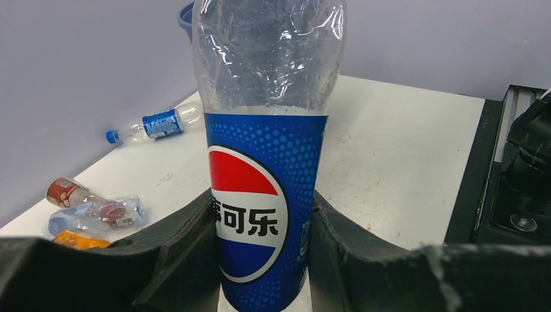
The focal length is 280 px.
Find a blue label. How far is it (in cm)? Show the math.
Location: (161, 126)
Endpoints: (144, 129), (177, 120)
Apparent size = sqrt((177 - 144)**2 + (129 - 120)**2) = 34 px
Actual size ~ 7.6 cm
Distance = focal length * actual size / apparent size = 280 * 7.6 / 34 = 62.6 cm
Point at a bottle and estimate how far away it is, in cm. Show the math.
Location: (179, 120)
Endpoints: (152, 115), (158, 138)
Apparent size = sqrt((158 - 152)**2 + (138 - 115)**2) = 24 px
Actual size ~ 5.4 cm
Distance = focal length * actual size / apparent size = 280 * 5.4 / 24 = 63.0 cm
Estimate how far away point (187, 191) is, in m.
0.54
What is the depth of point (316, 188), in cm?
50.2
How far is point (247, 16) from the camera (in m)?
0.09
